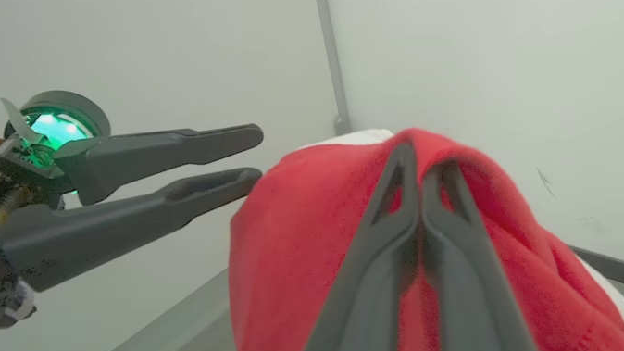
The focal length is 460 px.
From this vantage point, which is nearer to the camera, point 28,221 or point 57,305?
point 28,221

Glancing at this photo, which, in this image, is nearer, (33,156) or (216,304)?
(33,156)

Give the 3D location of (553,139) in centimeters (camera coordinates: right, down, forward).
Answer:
(41.6, -6.4, 73.9)

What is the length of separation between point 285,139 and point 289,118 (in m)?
0.045

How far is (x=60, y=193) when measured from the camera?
219mm

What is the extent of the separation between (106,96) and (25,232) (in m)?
0.625

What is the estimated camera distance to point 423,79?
2.967ft

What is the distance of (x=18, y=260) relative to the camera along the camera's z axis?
0.165 meters

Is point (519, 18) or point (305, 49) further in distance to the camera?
point (305, 49)

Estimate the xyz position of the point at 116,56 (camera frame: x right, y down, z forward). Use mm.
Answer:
(-284, -177, 743)

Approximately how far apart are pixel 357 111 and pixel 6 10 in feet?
2.170

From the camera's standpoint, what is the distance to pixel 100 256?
173 millimetres

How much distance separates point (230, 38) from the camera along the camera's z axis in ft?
2.836

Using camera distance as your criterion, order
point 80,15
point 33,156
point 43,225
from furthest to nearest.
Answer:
point 80,15
point 33,156
point 43,225

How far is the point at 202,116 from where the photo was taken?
0.848 meters

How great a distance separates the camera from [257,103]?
92.3 centimetres

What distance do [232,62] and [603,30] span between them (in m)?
0.623

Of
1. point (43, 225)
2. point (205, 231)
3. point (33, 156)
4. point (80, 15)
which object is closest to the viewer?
point (43, 225)

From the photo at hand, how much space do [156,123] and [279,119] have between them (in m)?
0.252

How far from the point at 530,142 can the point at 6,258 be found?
787 millimetres

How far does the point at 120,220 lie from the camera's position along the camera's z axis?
175 millimetres

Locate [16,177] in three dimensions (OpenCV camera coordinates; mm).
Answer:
(-121, 1, 214)

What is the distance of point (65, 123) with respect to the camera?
0.250 m
